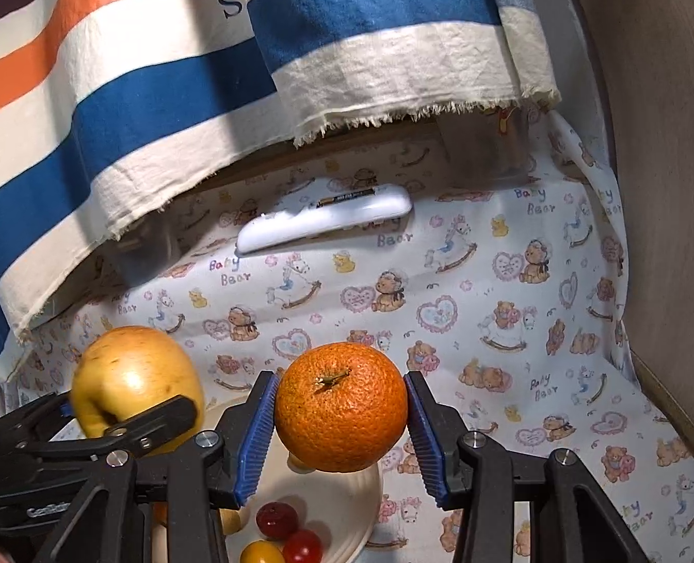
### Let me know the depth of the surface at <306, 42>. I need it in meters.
The camera is separated from the surface at <306, 42> by 0.139 meters.

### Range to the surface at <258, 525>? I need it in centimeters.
From the viewpoint of this photo, the surface at <258, 525> is 15.1 centimeters away.

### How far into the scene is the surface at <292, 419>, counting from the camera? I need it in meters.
The surface at <292, 419> is at a depth of 0.095 meters.

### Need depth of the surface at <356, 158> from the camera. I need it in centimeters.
The depth of the surface at <356, 158> is 33.8 centimeters.

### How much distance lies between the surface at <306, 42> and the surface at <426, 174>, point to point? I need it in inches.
The direct distance between the surface at <306, 42> and the surface at <426, 174> works out to 8.1 inches.

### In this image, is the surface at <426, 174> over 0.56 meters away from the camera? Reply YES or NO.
NO

